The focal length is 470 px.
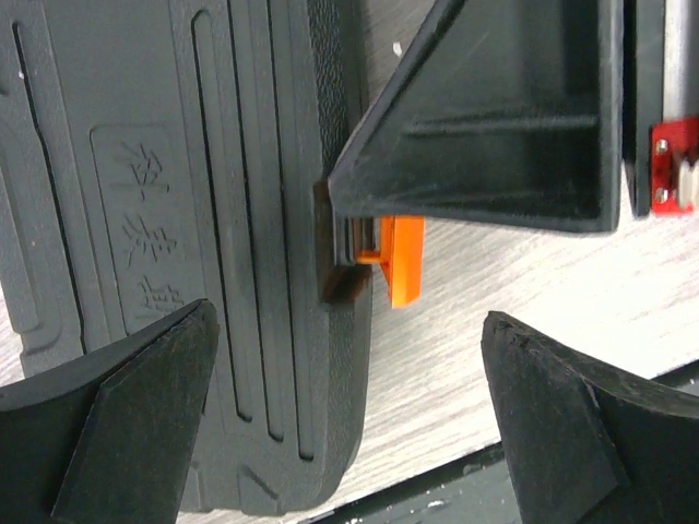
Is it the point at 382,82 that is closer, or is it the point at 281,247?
the point at 281,247

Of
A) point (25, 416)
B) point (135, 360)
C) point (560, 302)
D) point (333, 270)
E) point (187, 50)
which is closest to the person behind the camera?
point (25, 416)

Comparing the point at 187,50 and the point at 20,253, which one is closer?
the point at 187,50

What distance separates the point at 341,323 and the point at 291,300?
20mm

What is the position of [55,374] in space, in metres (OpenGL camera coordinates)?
(-0.056, -0.022, -0.090)

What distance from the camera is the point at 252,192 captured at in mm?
156

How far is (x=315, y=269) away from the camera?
16.0 cm

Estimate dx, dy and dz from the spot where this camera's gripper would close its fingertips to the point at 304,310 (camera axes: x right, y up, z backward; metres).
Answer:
(-0.015, 0.002, -0.016)

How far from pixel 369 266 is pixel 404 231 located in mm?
34

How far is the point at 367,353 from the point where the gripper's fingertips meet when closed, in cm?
5.5

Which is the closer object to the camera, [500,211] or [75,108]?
[500,211]

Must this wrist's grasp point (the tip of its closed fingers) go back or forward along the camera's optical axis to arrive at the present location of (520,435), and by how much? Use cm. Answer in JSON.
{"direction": "back", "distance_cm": 3.6}

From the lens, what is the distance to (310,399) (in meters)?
0.18

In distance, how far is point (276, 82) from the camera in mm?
145

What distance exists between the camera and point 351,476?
264mm

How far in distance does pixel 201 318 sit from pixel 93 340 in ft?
0.24

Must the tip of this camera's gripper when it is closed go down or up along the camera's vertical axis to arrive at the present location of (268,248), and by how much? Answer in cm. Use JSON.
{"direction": "up", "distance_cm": 2.3}

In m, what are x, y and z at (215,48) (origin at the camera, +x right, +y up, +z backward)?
(-0.041, 0.065, -0.143)

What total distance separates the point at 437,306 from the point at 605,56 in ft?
0.50

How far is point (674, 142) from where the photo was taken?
0.09 meters

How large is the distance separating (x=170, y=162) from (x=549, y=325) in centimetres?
18.0

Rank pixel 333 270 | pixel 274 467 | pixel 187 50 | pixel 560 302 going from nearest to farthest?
pixel 187 50
pixel 333 270
pixel 274 467
pixel 560 302

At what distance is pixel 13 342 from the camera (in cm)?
27.1

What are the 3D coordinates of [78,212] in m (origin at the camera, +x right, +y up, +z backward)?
(-0.096, 0.018, -0.167)

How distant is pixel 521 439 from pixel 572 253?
0.410 ft

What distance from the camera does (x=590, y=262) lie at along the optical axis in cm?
21.1

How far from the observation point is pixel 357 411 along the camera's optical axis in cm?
19.3
